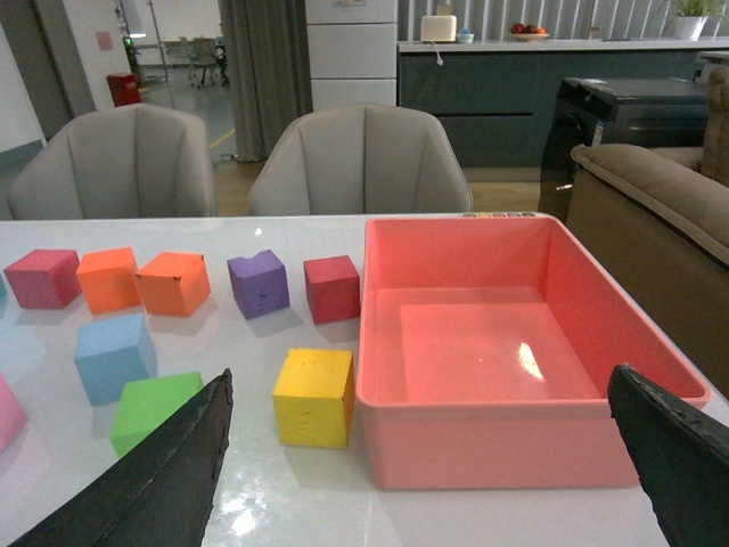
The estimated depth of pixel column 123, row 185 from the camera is 107.4 cm.
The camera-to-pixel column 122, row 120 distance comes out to 106.0 cm.
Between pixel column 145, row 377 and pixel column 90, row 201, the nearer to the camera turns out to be pixel column 145, row 377.
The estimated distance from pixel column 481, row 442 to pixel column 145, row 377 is 33.3 cm.
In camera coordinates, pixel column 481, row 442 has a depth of 32.7 cm.
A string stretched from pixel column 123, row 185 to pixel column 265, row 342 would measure 76.4 cm.
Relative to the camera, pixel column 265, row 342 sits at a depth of 54.1 cm.
